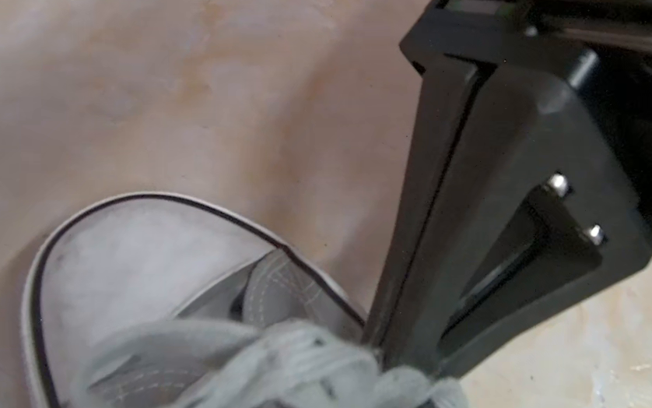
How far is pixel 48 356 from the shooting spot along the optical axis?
0.556 ft

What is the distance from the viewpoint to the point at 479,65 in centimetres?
12.3

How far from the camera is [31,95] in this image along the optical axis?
258 millimetres

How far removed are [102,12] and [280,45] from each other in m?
0.090

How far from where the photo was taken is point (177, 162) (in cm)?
24.5

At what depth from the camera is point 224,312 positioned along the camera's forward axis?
169 millimetres

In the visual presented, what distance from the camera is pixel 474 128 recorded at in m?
0.114

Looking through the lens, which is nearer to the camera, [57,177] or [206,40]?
[57,177]

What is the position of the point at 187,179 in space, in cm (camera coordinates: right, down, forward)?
(-5.7, -1.1, 24.1)

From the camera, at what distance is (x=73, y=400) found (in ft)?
0.508

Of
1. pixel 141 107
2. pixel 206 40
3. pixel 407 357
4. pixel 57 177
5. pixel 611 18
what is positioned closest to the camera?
pixel 611 18

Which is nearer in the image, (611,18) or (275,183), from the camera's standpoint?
(611,18)

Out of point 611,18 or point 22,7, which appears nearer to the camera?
point 611,18

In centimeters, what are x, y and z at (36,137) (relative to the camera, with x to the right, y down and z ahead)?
(-11.9, -2.8, 24.6)

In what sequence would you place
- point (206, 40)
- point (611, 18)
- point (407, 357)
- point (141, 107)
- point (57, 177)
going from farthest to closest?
point (206, 40), point (141, 107), point (57, 177), point (407, 357), point (611, 18)

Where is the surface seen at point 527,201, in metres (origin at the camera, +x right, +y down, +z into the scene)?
(0.055, -0.001, 0.136)

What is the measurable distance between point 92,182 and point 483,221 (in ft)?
0.586

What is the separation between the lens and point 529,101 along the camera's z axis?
10.3cm

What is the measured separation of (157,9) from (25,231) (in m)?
0.129

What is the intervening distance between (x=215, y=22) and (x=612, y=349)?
9.76 inches

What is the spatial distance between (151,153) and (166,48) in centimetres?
6.2

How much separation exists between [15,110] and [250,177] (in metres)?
0.104

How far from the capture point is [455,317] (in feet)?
0.437
